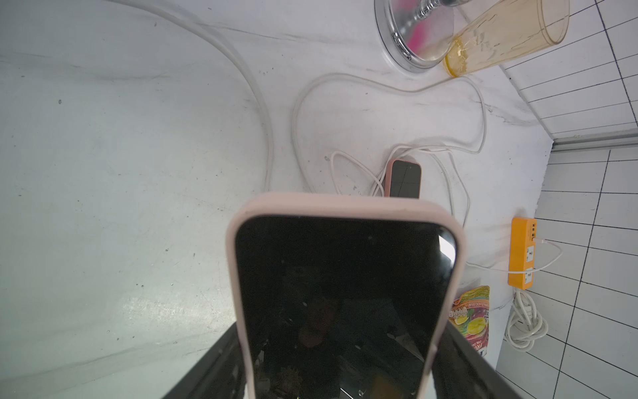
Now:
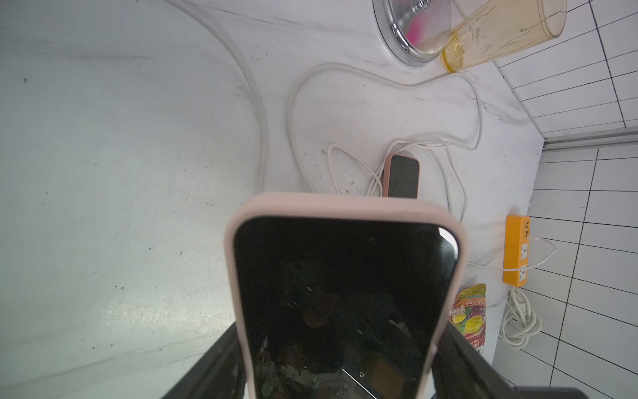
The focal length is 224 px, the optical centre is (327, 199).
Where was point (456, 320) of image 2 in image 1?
[458, 322]
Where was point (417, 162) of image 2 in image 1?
[419, 166]
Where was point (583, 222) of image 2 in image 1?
[593, 225]
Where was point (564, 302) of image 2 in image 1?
[572, 306]
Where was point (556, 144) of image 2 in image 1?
[566, 145]
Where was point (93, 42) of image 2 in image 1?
[116, 65]
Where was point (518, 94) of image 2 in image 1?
[525, 95]
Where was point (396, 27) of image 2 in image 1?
[397, 36]
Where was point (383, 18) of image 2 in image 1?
[385, 28]
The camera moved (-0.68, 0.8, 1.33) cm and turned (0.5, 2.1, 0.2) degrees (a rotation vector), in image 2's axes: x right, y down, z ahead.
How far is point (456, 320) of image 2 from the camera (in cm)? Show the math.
Match in image 1: (458, 322)
Lens distortion: small, but non-square pixels can throw off triangulation
Estimated depth: about 41.5 cm
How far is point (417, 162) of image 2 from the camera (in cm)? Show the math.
Match in image 1: (419, 166)
Lens distortion: small
Without the rotation = (419, 166) rotated by (-0.5, -2.1, -0.2) degrees = (409, 168)
Shift in x = 409 - 417 = -8 px, too small to triangulate
Estimated depth: about 34.6 cm
